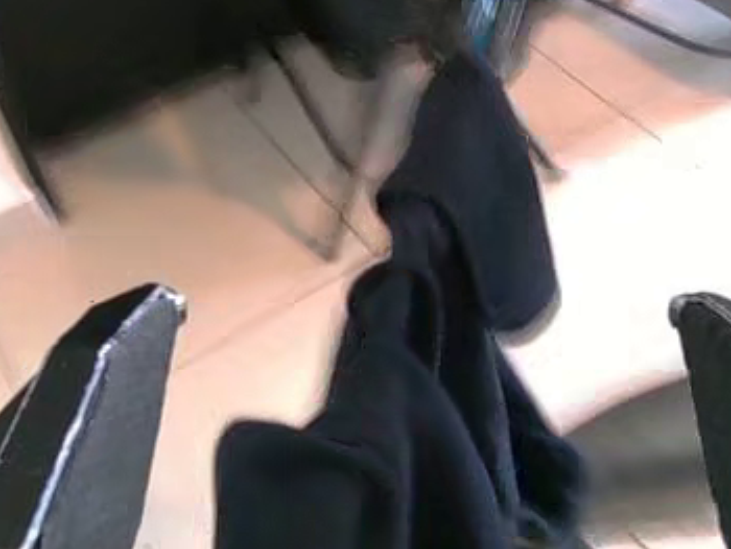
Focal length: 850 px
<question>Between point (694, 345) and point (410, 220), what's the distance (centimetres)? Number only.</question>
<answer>16.1</answer>
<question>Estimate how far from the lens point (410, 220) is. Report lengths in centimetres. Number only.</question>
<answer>26.5</answer>
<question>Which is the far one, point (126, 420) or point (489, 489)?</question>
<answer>point (489, 489)</answer>
